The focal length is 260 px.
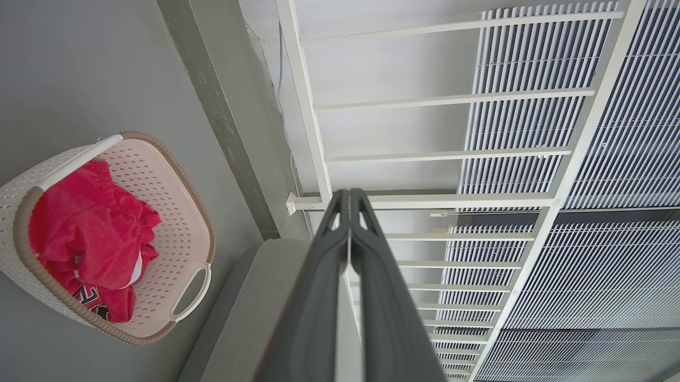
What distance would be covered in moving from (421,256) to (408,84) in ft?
2.524

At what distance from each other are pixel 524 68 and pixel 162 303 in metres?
0.970

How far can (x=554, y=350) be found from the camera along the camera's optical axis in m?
1.394

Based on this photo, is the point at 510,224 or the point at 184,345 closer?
the point at 184,345

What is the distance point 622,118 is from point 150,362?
4.538 ft

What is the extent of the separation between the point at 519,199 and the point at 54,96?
3.806ft

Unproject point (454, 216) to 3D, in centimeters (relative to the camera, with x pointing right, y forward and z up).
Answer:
(46.6, 104.5, -13.6)

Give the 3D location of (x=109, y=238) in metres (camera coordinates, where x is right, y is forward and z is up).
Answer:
(-0.313, 0.344, -0.077)

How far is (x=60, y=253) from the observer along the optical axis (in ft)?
0.972

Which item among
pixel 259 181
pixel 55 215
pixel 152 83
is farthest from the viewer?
pixel 259 181

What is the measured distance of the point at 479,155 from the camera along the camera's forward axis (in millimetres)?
808

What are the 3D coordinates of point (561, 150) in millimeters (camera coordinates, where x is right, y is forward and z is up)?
(665, 758, 94)

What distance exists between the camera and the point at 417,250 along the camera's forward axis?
118.2 cm

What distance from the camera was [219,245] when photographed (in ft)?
2.317

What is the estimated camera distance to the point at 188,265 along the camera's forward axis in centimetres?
47.5

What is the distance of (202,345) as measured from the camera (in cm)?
55.6

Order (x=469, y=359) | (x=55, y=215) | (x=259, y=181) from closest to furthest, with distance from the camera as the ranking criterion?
1. (x=55, y=215)
2. (x=259, y=181)
3. (x=469, y=359)

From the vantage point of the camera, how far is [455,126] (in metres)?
0.901

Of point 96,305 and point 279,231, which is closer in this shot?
point 96,305

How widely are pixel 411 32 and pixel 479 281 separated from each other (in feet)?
3.713

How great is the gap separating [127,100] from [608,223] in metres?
1.539

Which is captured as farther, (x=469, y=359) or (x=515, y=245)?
(x=469, y=359)

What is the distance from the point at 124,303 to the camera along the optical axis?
0.396 metres
